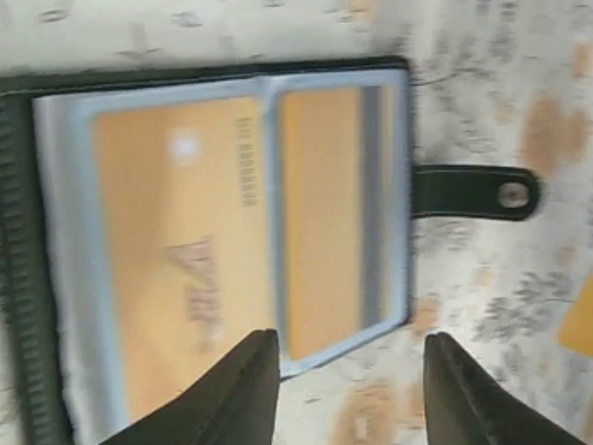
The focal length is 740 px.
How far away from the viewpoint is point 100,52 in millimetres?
189

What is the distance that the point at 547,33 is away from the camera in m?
0.352

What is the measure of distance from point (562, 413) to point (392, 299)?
0.223m

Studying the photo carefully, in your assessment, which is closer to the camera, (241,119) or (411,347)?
(241,119)

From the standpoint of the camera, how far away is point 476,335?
34.4 cm

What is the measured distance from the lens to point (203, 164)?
197 mm

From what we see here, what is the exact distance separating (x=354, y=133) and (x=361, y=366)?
0.310 feet

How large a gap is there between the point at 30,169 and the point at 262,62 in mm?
83

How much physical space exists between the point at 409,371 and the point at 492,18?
0.510 feet

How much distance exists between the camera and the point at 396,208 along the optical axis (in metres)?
0.267

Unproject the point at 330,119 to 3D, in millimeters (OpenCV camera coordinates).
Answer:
(11, -32, 234)

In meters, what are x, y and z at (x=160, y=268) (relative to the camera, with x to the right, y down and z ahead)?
(-0.034, 0.012, 0.191)

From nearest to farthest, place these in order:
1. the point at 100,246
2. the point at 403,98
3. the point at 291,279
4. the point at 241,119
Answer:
the point at 100,246
the point at 241,119
the point at 291,279
the point at 403,98

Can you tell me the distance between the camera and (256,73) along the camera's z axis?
219 mm

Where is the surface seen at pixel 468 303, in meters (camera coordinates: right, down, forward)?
(0.080, 0.037, 0.335)

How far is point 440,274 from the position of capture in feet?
1.034

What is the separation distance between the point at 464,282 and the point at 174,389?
0.564 feet

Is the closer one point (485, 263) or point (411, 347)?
point (411, 347)

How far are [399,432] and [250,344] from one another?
0.194 m

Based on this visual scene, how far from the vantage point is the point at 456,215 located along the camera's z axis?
0.967ft

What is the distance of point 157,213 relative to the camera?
0.188 meters

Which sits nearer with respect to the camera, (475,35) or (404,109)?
(404,109)

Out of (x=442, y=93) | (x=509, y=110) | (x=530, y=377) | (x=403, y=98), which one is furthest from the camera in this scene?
(x=530, y=377)
